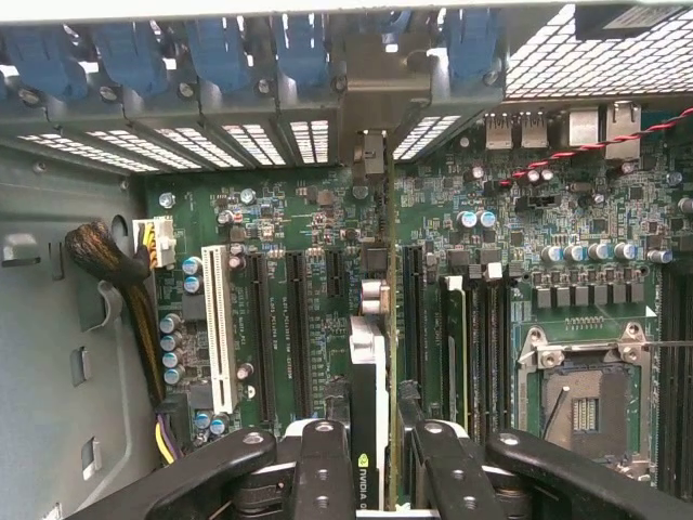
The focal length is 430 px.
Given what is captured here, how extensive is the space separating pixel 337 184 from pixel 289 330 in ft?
0.267

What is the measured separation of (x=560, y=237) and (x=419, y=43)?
159 mm

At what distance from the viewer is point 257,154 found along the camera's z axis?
0.179 metres

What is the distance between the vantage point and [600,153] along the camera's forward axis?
0.654ft

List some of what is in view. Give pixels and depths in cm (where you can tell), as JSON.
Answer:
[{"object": "green motherboard", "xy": [509, 206], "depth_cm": 22.7}, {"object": "gpu", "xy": [368, 362]}]

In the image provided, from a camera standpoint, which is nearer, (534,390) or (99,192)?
(99,192)

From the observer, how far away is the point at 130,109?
0.369 feet

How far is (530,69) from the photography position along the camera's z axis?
0.152 meters

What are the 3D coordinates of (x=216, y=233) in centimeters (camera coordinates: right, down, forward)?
(-6.8, -1.7, 22.3)

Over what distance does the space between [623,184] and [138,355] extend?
0.893ft

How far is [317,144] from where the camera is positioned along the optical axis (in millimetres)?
164

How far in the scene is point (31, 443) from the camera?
140 millimetres

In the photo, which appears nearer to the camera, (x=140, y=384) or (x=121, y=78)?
(x=121, y=78)

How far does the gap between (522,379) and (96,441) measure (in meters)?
0.210

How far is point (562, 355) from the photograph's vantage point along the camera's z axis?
232mm

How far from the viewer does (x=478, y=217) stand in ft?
0.739

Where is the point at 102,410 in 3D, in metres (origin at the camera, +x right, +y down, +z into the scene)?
(-0.105, 0.063, 0.183)

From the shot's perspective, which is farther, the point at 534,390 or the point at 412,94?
the point at 534,390
